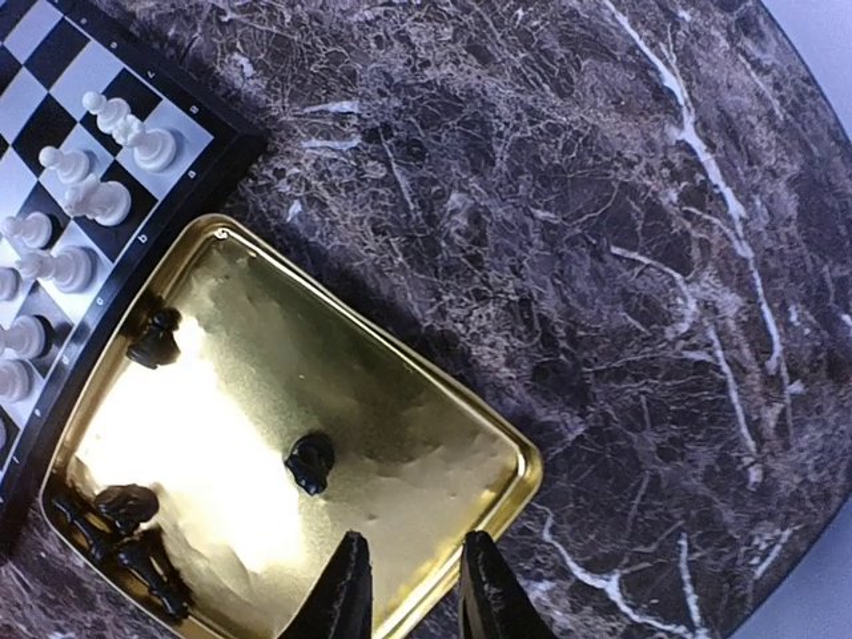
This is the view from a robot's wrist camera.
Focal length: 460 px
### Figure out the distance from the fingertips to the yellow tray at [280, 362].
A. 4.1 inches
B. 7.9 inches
A

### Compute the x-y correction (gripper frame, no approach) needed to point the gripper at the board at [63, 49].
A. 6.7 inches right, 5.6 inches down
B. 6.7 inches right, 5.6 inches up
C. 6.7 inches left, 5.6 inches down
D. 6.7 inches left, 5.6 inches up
D

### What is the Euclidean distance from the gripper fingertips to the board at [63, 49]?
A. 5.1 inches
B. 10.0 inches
B

